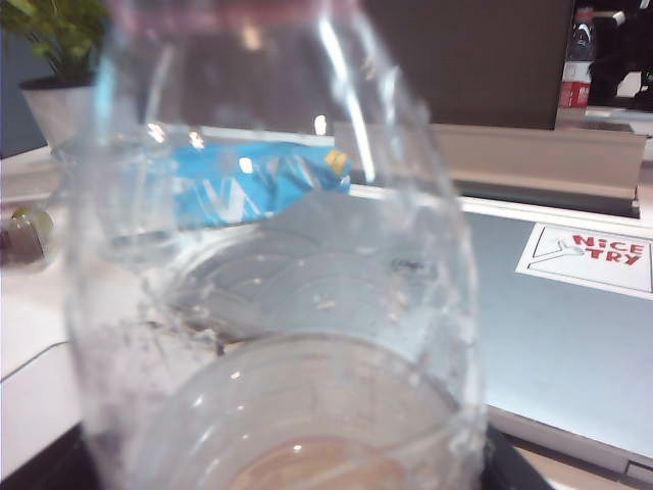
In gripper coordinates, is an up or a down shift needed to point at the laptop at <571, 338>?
down
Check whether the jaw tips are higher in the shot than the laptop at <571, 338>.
nope
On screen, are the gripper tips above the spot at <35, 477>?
yep
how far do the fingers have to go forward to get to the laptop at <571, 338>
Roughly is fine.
approximately 140mm
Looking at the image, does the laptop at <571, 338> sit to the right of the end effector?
yep
